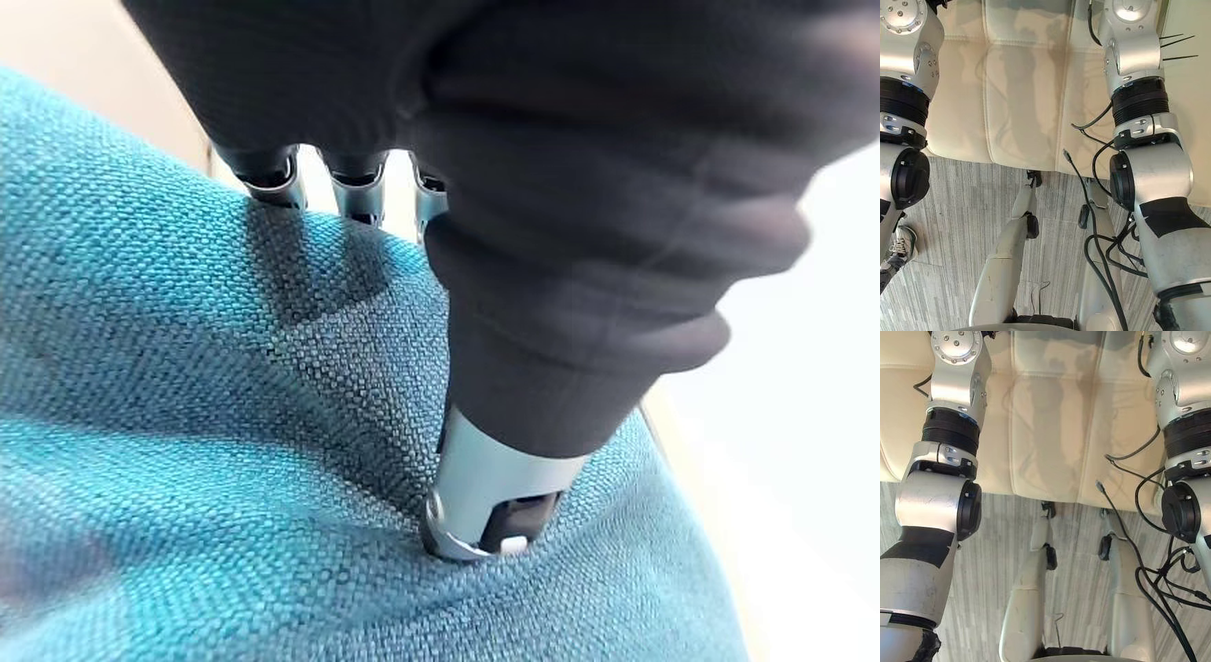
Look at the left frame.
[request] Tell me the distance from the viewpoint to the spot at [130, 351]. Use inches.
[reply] 3.8 in.
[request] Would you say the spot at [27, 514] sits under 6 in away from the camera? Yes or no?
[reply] Yes.
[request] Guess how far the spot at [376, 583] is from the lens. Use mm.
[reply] 91 mm.
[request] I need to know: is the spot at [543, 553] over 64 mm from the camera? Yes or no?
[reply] Yes.
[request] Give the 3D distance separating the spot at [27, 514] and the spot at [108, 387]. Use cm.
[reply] 3.2 cm.
